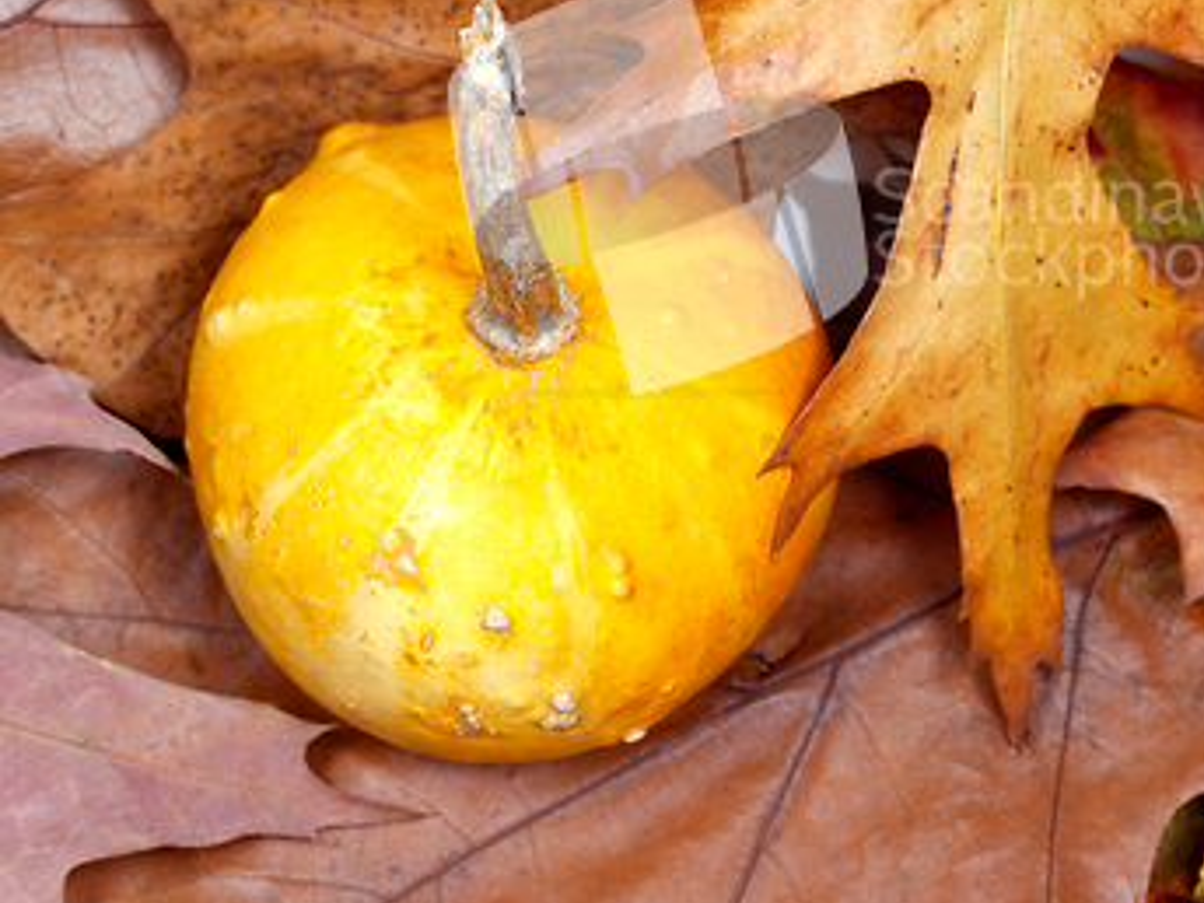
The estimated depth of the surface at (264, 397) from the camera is 27.5 cm.
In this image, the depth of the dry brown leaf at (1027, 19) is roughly 27.3 cm.
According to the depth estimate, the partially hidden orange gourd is 27.0 cm from the camera.
